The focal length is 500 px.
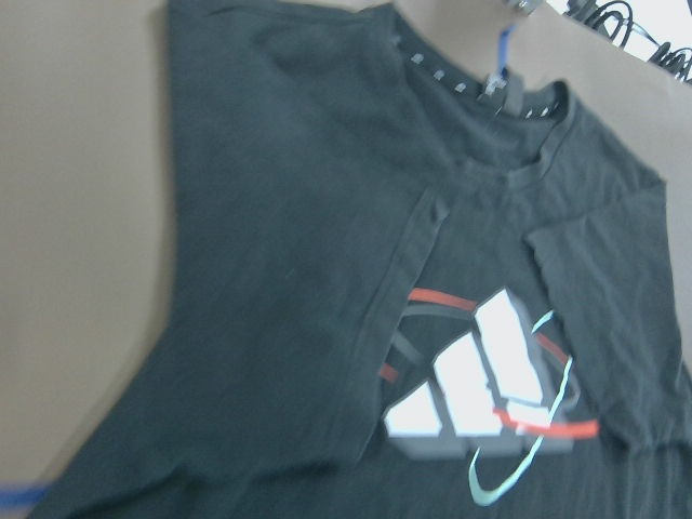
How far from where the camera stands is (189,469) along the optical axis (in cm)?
23.5

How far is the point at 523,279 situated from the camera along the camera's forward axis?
1.238ft

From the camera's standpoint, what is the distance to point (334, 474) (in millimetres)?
273

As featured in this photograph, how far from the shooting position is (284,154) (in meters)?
0.296

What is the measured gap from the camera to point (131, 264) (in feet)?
0.797

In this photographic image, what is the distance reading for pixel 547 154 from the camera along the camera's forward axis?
41.8cm

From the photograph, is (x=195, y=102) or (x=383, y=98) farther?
(x=383, y=98)

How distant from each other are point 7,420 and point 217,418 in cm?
8.7

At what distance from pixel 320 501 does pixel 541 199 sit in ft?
0.921

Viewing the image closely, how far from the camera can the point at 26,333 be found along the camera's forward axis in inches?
8.54

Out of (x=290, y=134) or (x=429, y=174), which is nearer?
(x=290, y=134)

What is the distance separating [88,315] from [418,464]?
0.202m

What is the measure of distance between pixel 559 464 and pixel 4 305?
35.5 cm

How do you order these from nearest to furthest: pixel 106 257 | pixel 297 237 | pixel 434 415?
pixel 106 257 < pixel 297 237 < pixel 434 415

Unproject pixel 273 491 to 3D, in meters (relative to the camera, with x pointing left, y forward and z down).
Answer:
(0.037, 0.254, 0.116)

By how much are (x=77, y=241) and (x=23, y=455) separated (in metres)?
0.094

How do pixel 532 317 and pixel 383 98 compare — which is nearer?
pixel 383 98

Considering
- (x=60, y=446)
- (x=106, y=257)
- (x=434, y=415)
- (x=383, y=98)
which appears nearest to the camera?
(x=60, y=446)

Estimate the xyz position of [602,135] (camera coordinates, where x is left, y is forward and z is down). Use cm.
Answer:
(-23.6, 46.2, -11.7)

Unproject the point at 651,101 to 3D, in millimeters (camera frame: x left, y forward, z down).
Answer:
(-320, 526, -169)

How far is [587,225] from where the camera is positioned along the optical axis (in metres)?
0.427

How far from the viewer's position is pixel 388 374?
0.304m

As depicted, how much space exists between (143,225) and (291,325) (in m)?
0.092
